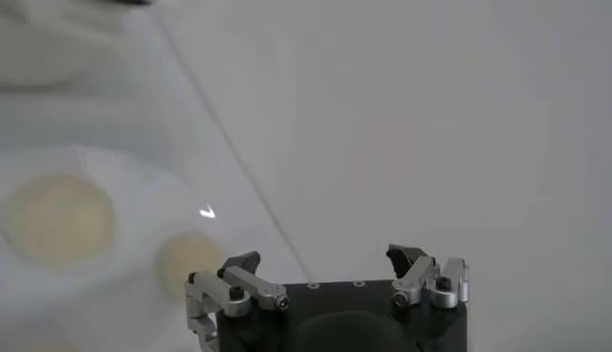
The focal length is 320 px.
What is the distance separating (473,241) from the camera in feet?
1.64

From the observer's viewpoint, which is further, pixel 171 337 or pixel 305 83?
pixel 305 83

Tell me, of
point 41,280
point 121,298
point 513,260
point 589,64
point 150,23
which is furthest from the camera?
point 150,23

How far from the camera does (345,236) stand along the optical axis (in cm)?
57.4

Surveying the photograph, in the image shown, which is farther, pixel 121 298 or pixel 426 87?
pixel 426 87

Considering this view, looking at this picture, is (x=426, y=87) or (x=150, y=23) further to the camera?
(x=150, y=23)

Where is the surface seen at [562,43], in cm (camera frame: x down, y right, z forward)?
(-18.2, 33.5, 41.1)

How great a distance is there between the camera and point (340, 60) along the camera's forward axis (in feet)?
1.69

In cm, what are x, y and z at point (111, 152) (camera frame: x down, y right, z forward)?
(-3.4, -22.6, 35.8)

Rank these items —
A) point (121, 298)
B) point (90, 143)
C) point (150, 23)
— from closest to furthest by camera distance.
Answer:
point (121, 298)
point (90, 143)
point (150, 23)

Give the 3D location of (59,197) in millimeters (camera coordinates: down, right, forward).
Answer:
(14, -230, 288)

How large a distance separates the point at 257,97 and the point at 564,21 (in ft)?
1.52

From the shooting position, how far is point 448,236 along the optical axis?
0.51 metres

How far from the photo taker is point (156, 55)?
562 millimetres

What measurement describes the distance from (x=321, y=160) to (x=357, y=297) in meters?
0.42

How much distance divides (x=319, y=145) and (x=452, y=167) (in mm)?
220

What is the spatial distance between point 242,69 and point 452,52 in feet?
1.16

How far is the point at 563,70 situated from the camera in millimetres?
417

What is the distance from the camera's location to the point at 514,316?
0.50 metres

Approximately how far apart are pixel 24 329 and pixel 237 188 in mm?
363

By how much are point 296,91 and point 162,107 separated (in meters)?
0.22

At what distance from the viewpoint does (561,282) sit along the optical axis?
1.542ft

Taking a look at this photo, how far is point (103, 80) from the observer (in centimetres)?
42.3
